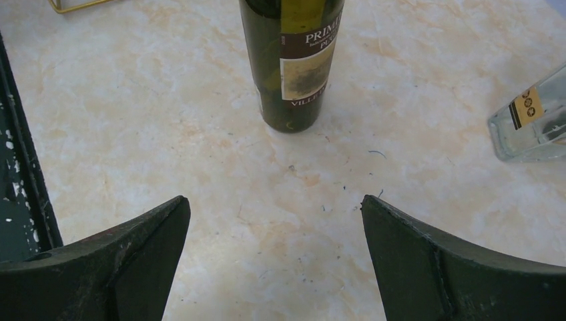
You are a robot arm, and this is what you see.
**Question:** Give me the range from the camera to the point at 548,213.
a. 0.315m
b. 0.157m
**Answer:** a.

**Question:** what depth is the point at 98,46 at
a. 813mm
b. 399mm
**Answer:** b.

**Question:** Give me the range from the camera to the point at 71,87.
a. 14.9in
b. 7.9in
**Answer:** a.

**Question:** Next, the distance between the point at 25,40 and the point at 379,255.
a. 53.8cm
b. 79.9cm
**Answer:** a.

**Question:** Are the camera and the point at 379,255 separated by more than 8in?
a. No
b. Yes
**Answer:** a.

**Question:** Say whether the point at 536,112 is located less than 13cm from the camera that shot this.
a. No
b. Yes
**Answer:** a.

